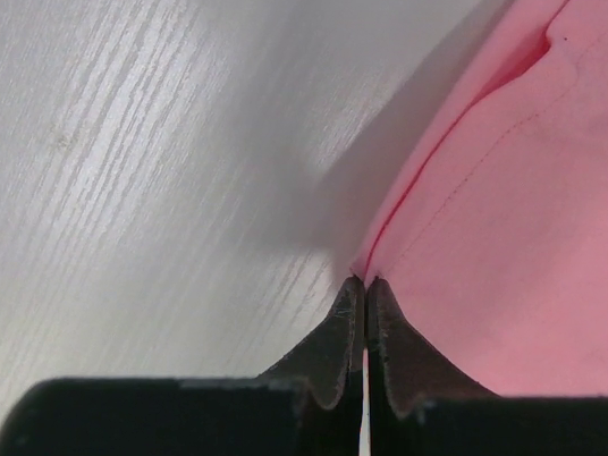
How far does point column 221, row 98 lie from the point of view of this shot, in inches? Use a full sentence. The z-distance from the camera to point column 221, row 98 is 5.6 inches.
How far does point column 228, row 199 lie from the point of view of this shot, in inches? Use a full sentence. The z-distance from the camera to point column 228, row 199 is 6.0 inches.
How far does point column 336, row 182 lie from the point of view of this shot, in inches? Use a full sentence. The z-distance from the camera to point column 336, row 182 is 6.1 inches.
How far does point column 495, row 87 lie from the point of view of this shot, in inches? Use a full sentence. The z-distance from the camera to point column 495, row 87 is 5.8 inches.
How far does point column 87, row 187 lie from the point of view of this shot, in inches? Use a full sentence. The z-distance from the camera to point column 87, row 187 is 5.8 inches.
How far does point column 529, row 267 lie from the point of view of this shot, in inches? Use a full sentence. The z-distance from the camera to point column 529, row 267 is 6.8 inches.
